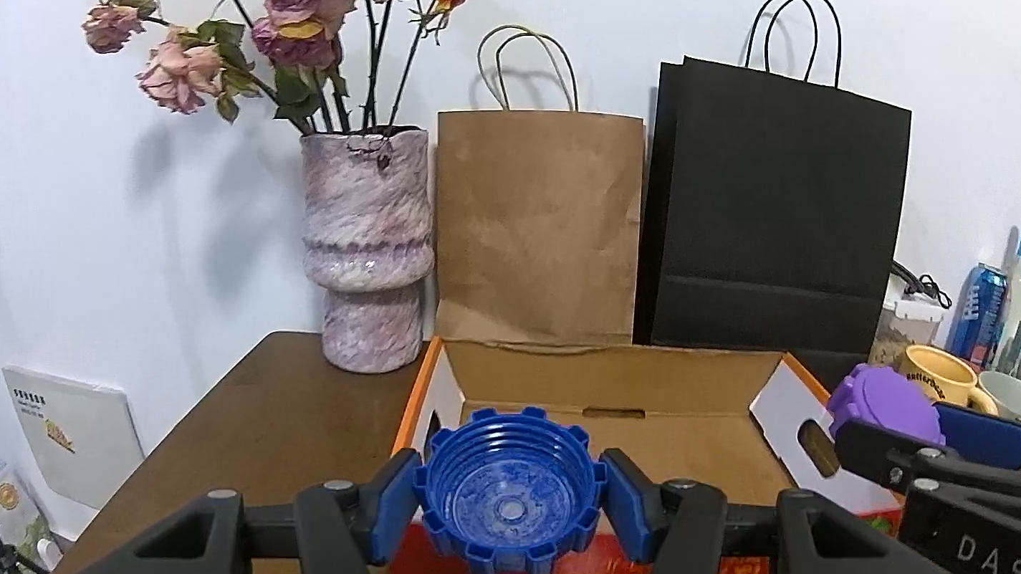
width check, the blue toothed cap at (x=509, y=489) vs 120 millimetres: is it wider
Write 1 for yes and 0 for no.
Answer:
0
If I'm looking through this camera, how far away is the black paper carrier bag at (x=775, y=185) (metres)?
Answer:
0.441
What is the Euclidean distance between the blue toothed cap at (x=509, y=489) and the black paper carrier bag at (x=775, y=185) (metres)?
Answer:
0.423
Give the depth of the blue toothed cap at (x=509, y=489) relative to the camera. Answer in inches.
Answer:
5.7
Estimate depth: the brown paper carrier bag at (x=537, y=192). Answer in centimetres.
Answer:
50.9
